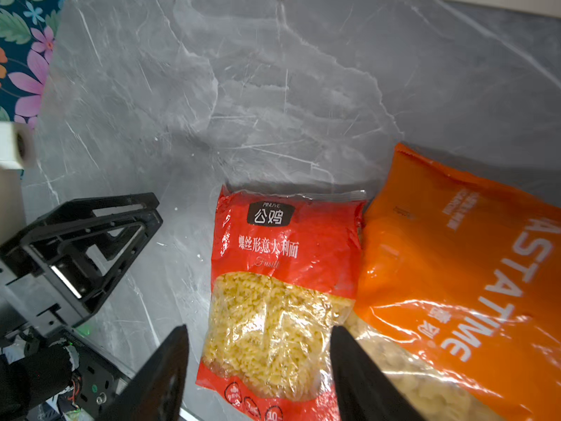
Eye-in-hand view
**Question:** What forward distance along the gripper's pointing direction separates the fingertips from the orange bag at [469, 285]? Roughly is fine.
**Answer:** 6 cm

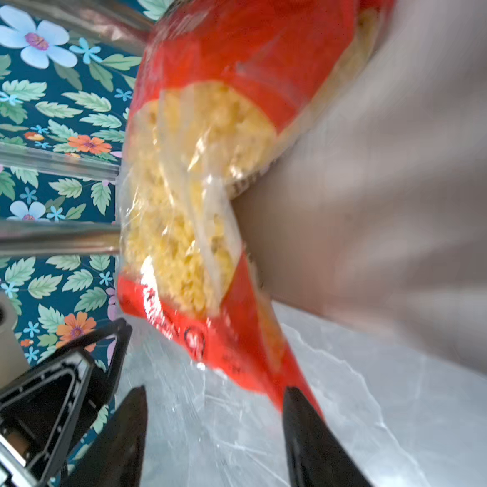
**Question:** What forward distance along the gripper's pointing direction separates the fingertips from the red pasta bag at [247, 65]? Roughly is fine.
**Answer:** 7 cm

